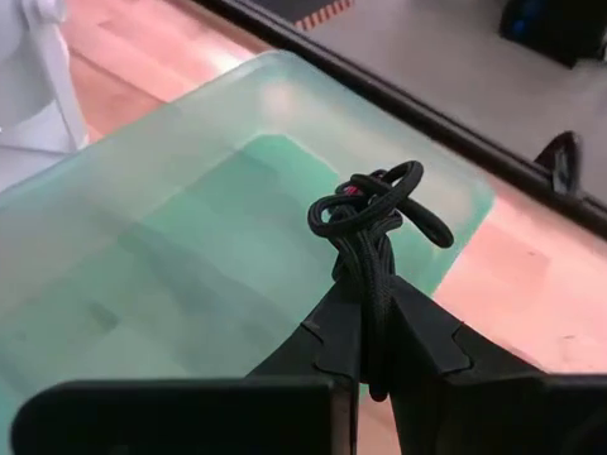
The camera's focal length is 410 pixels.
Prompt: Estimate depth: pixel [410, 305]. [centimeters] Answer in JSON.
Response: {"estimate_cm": 8}

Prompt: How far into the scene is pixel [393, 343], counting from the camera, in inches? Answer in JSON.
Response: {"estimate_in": 3}

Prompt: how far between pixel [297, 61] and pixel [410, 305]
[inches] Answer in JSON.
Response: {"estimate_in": 10}

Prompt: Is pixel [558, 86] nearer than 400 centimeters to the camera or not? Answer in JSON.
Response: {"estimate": true}

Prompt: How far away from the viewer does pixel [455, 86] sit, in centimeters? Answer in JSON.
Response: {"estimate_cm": 181}

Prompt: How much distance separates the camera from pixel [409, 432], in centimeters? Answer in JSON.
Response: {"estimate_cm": 8}

